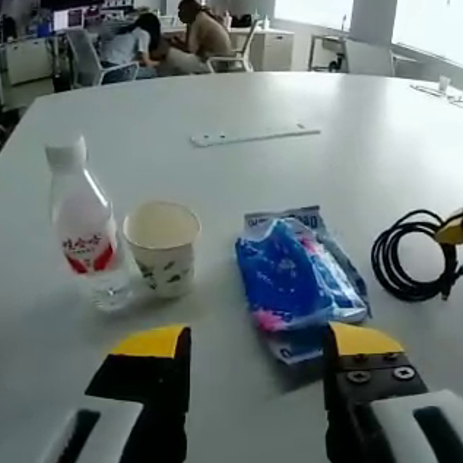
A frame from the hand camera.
**Would a gripper entering from the right border of the photo reach the paper cup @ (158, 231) sooner than one entering from the left border?**
No.

**To crop this photo so the paper cup stays in but the blue crinkly tissue pack is cut off, which side should I trim from, left or right?**
Right.

**For a narrow frame that holds only half the photo, left or right, which half should go in so the blue crinkly tissue pack is excluded?**
Left.

